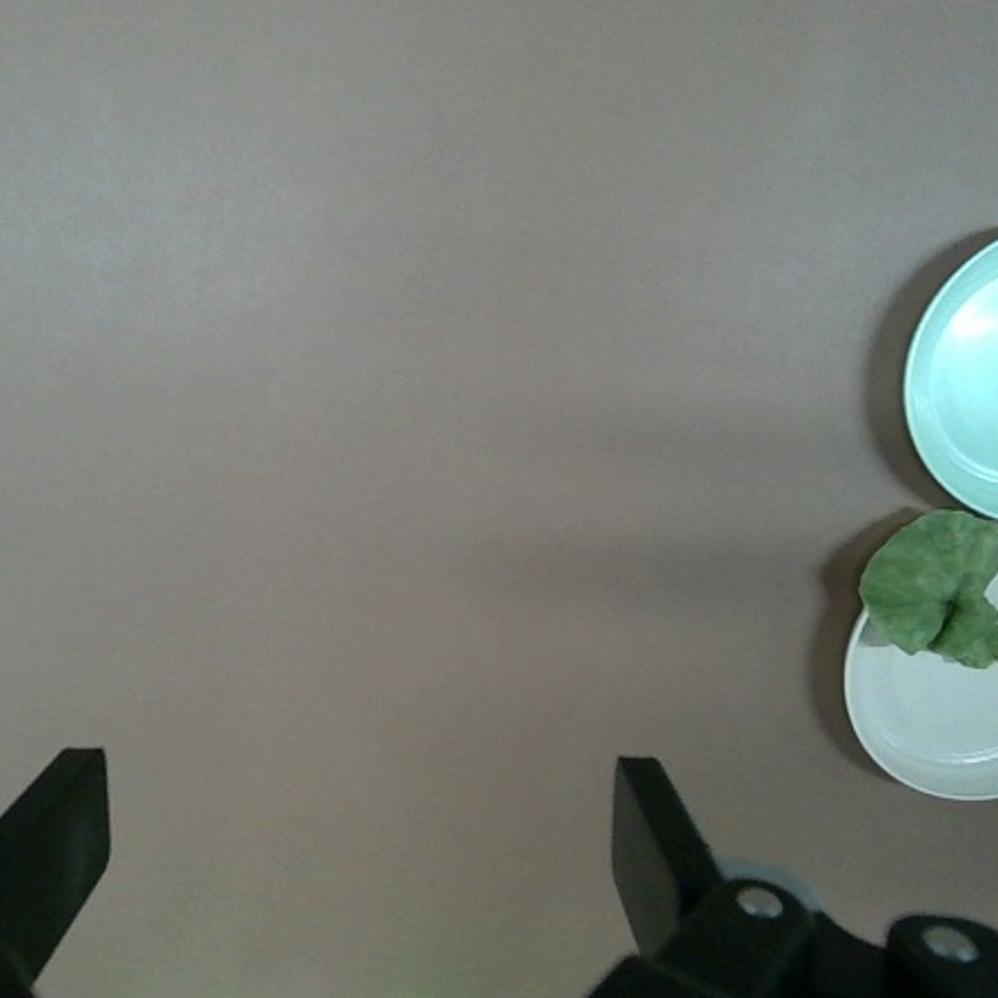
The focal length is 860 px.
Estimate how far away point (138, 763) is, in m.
0.634
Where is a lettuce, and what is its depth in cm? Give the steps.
Position in the image: (939, 585)
Opposite edges: (866, 609), (992, 583)
Size in the image = √((992 - 866)² + (609 - 583)²) = 129 px
Actual size ≈ 7.9 cm
Depth = focal length · actual size / size in the image = 860 · 7.9 / 129 = 52.7 cm
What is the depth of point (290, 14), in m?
0.541
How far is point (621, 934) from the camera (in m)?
0.652
